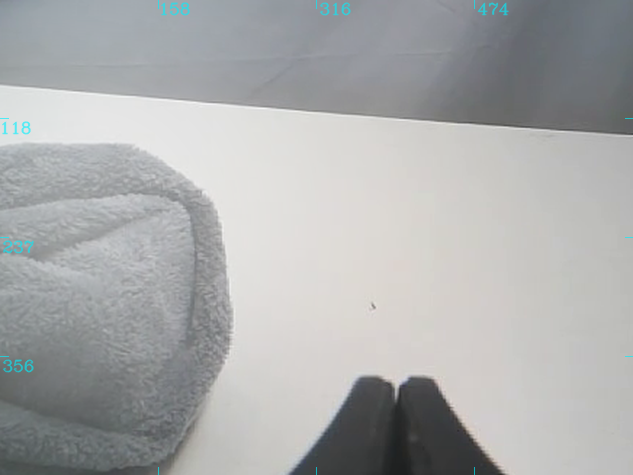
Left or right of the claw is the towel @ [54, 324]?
left
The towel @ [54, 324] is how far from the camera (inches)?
9.6
